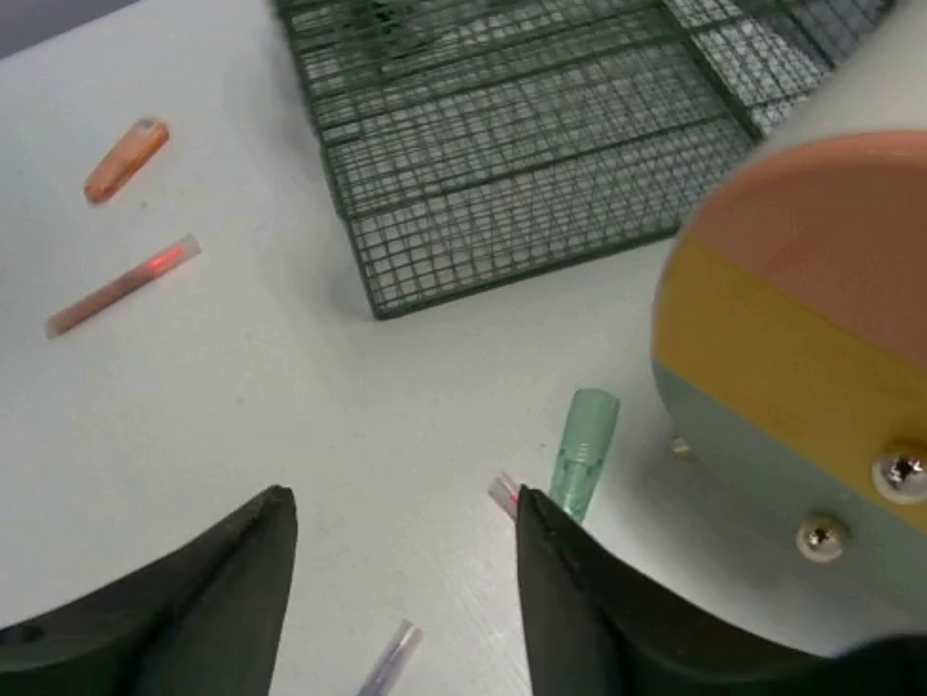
To bring the tool in line with the chrome knob at (823,535), nudge it right.
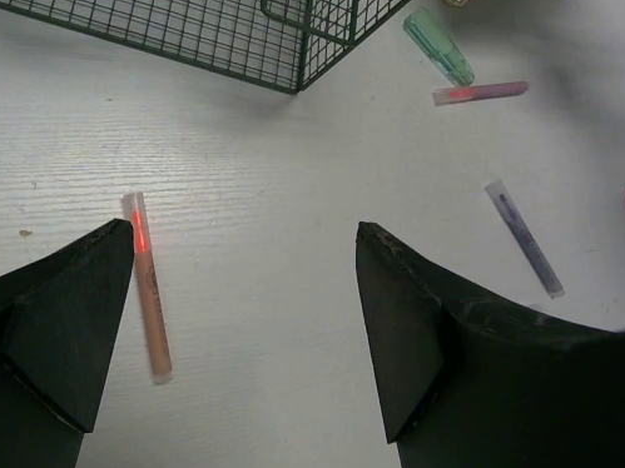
To bring the tool in line with the orange highlighter at (134,200), nudge it left.
